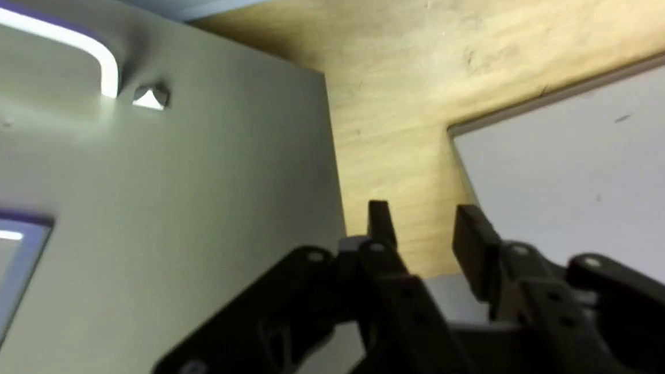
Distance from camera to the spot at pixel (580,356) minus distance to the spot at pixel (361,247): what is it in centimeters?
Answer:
-5.5
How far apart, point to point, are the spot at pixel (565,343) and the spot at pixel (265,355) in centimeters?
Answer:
6.2
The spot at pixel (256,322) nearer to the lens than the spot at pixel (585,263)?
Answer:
Yep.
